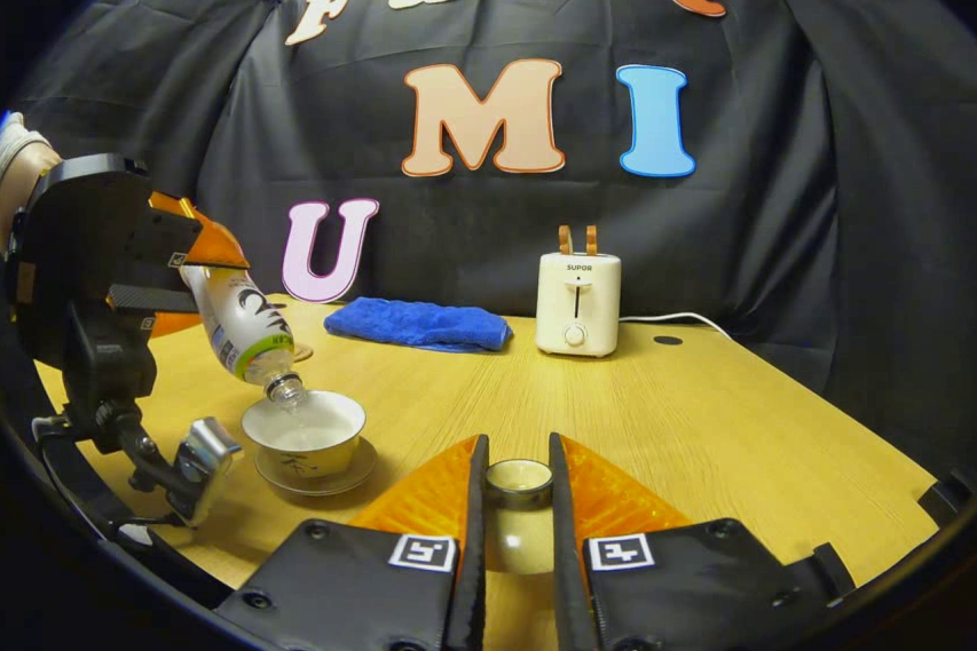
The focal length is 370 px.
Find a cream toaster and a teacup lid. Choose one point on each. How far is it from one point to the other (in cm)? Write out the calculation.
Cream toaster: at (577, 303), depth ≈ 57.5 cm
Teacup lid: at (518, 481), depth ≈ 11.8 cm
Offset across the image ≈ 10.1 cm
Depth offset = 57.5 − 11.8 = 45.7 cm
Straight-line distance = √(offset across the image² + depth offset²) = √(10.1² + 45.7²) = 46.8 cm
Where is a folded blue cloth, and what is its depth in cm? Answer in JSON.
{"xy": [419, 325], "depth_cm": 64.2}
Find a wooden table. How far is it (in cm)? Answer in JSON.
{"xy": [725, 431], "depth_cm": 31.6}
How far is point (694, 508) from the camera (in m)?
0.199
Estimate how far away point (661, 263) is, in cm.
83.0
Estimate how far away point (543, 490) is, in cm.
10.9
